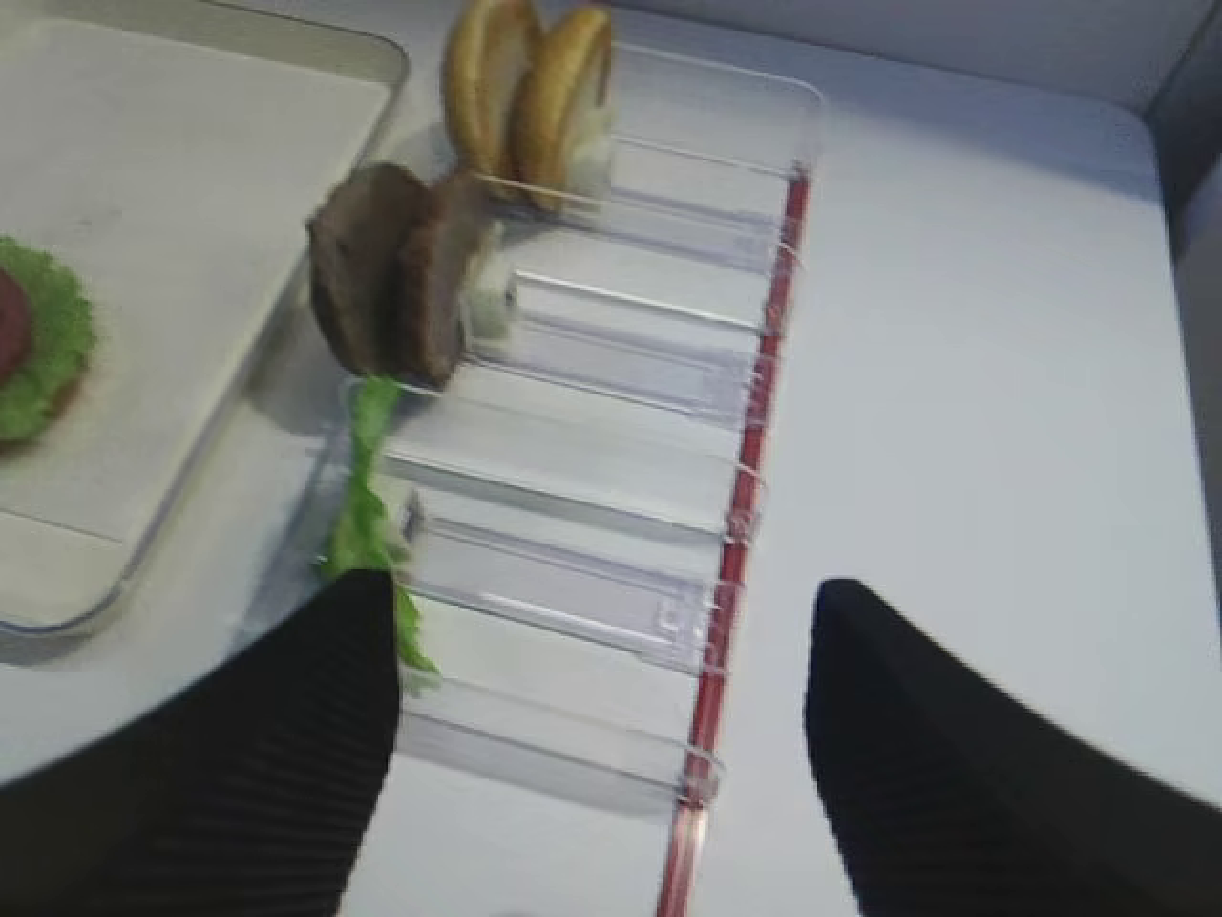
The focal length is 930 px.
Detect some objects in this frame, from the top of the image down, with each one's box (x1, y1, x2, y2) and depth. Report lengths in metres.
white tray: [0, 0, 407, 632], 0.498 m
bread bun slice: [443, 0, 542, 181], 0.427 m
bread bun slice: [514, 6, 613, 210], 0.418 m
bread bun slice: [307, 164, 432, 374], 0.360 m
bread bun slice: [386, 170, 491, 388], 0.373 m
green lettuce leaf: [0, 235, 95, 441], 0.409 m
brown patty: [0, 269, 32, 384], 0.403 m
brown patty: [0, 365, 88, 457], 0.416 m
green lettuce leaf: [321, 376, 437, 672], 0.307 m

